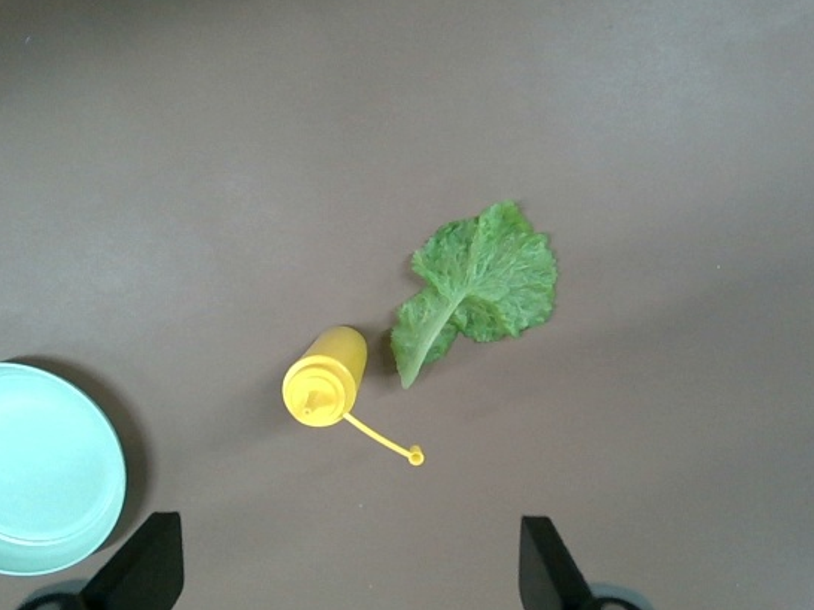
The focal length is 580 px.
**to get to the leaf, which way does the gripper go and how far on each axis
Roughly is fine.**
Should be 9 centimeters right, 7 centimeters up and 32 centimeters forward.

